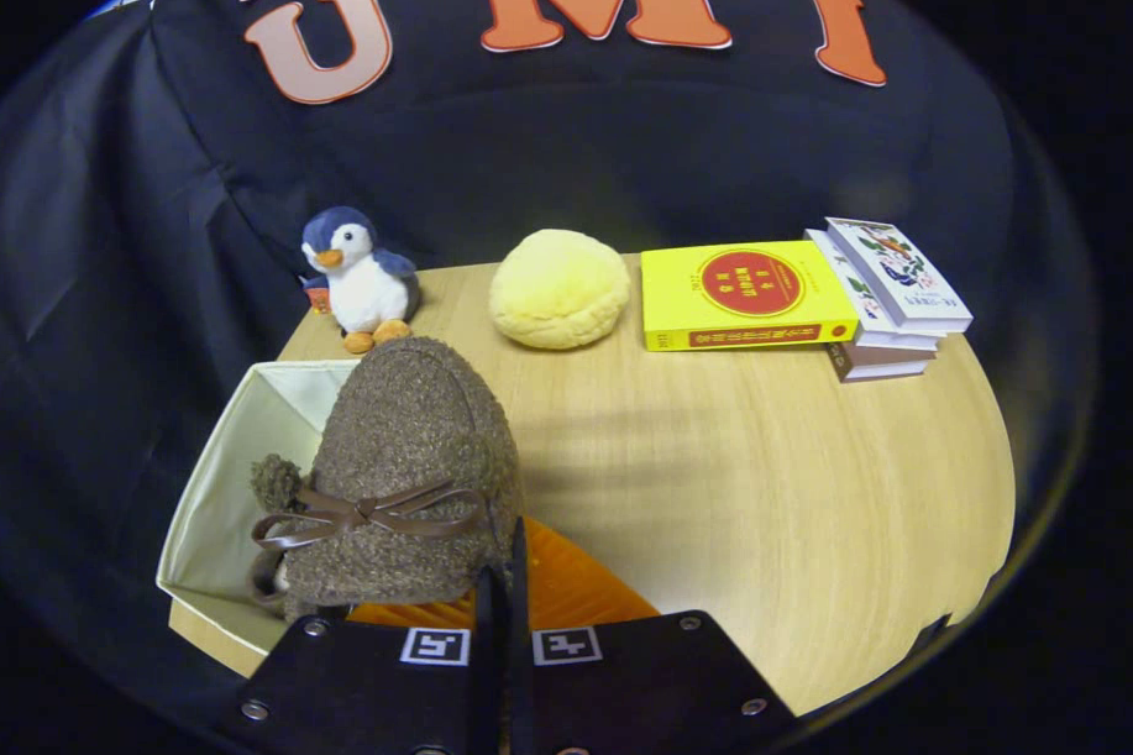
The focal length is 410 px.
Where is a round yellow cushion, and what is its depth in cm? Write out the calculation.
Location: (561, 281)
Edges: (492, 282), (627, 297)
Apparent size = sqrt((627 - 492)^2 + (297 - 282)^2) = 136 px
Physical size ≈ 15.9 cm
Depth = focal length * physical size / apparent size = 410 * 15.9 / 136 = 47.9 cm
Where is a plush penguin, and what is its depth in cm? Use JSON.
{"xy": [374, 289], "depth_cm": 53.6}
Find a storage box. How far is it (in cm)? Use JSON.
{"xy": [281, 400], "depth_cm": 37.3}
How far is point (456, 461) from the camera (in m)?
0.132
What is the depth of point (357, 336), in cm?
57.3
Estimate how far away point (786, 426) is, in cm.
34.8
